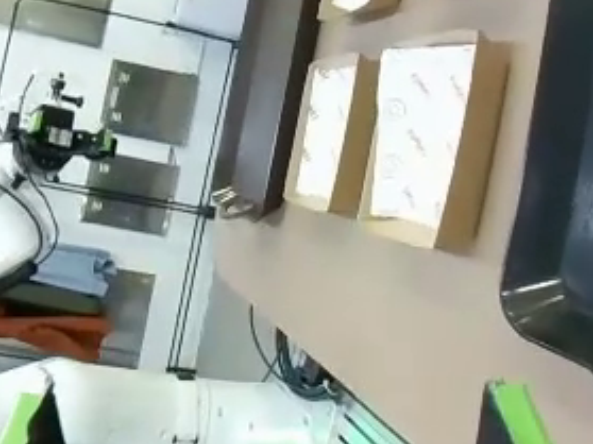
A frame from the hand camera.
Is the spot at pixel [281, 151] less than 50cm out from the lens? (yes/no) no
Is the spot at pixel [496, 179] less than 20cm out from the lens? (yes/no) no
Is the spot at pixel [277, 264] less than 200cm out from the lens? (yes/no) yes
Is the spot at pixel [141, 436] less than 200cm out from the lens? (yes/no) yes
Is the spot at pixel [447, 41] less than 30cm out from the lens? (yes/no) no
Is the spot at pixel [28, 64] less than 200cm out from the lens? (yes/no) no
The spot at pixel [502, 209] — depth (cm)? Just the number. 46.1
